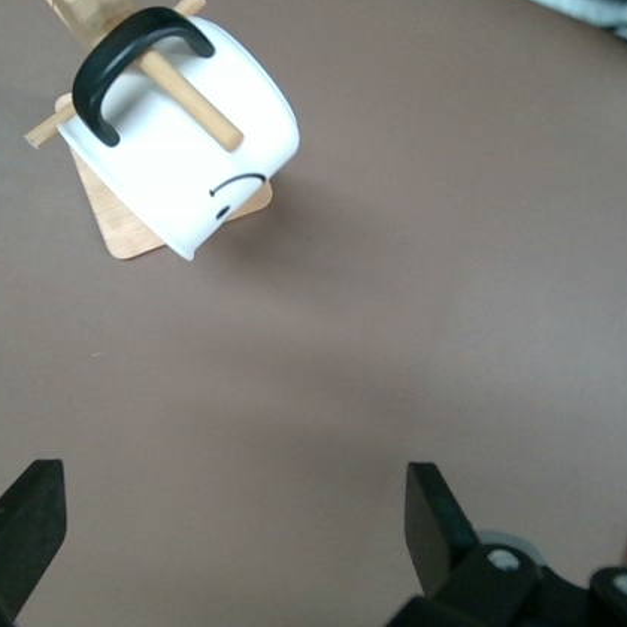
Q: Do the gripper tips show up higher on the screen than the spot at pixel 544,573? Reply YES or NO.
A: YES
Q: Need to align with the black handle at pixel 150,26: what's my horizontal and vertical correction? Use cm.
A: Left by 3.8 centimeters, up by 15.4 centimeters
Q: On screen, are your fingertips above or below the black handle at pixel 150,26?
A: Below
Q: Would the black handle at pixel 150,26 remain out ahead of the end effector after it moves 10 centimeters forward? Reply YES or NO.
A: NO
